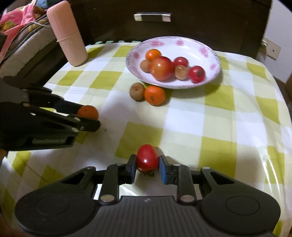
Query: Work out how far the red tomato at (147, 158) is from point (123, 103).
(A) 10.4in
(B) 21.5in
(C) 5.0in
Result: (C) 5.0in
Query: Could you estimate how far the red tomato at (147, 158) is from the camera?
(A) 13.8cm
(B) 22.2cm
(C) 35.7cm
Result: (A) 13.8cm
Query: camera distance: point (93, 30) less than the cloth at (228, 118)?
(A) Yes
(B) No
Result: (B) No
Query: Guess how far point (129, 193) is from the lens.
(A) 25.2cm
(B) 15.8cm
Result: (B) 15.8cm
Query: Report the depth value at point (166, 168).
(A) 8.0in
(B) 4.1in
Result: (B) 4.1in
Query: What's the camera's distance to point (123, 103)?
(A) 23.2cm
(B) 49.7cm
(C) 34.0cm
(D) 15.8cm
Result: (A) 23.2cm
